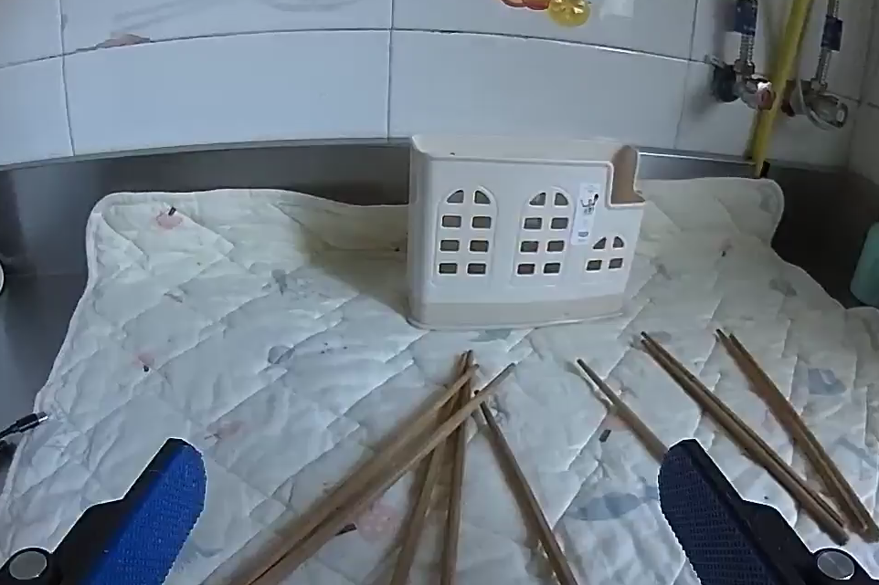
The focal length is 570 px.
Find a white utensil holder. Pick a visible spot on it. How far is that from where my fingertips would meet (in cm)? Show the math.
Where the fingertips would meet: pixel (431, 433), depth ≈ 13.1 cm
White utensil holder: pixel (520, 234), depth ≈ 42.2 cm
Forward = object depth - fingertip depth = 42.2 - 13.1 = 29.1 cm
Right of the fingertips ≈ 6.7 cm
Down from the fingertips ≈ -7.4 cm
Distance = sqrt(forward^2 + right^2 + down^2) = sqrt(29.1^2 + 6.7^2 + (-7.4)^2) = 30.8 cm
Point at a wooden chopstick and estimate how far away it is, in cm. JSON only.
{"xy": [515, 476], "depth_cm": 31.2}
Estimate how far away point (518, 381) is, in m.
0.40
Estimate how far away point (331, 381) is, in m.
0.38
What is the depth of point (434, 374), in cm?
39.8
